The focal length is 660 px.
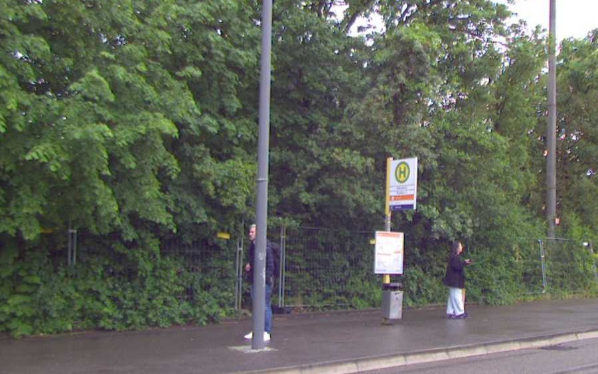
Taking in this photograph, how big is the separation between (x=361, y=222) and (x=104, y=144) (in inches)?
293

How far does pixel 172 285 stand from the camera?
43.7ft

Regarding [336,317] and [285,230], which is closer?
[336,317]

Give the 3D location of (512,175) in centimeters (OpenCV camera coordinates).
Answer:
(688, -39, 2093)

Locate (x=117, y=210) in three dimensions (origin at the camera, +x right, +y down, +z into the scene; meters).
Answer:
(-3.12, 0.42, 11.75)

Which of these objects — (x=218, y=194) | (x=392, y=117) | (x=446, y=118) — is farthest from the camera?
(x=446, y=118)

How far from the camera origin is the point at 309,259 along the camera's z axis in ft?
54.2

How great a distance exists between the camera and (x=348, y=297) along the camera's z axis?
16215 mm

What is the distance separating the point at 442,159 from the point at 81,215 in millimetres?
10058

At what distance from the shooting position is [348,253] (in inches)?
655

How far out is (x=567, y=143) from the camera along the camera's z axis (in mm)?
25466

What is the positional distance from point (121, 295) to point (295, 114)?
6144mm

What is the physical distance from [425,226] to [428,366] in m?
8.99

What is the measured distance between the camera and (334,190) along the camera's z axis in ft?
47.7

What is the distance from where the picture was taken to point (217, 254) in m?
14.2

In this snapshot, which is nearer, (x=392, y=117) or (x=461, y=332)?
(x=461, y=332)

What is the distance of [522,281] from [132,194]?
13.9 m

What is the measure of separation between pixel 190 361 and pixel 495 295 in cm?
1258

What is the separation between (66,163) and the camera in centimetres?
991

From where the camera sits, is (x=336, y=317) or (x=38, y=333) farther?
(x=336, y=317)

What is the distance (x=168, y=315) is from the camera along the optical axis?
1311cm

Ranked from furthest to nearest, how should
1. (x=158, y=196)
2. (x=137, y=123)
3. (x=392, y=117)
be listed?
(x=392, y=117), (x=158, y=196), (x=137, y=123)

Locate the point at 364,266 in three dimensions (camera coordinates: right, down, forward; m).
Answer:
(1.70, 1.98, 16.95)
